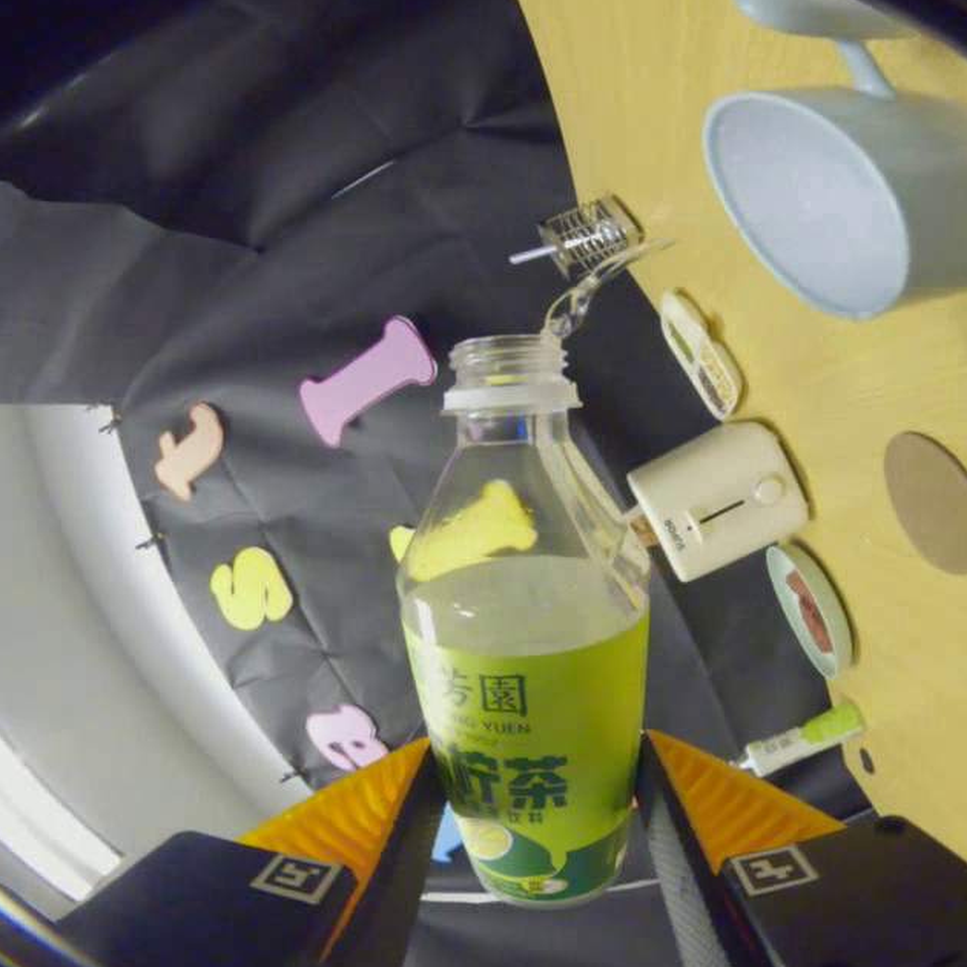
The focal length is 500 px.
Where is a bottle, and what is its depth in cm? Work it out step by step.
Location: (524, 571)
Edge pixels: (402, 620), (648, 620)
Span in pixels = 648 - 402 = 246 px
Actual span ≈ 5.3 cm
Distance from the camera = focal length · actual span / span in pixels = 500 · 5.3 / 246 = 10.8 cm
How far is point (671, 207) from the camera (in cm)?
41.1
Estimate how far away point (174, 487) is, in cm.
96.5
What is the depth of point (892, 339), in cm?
23.2
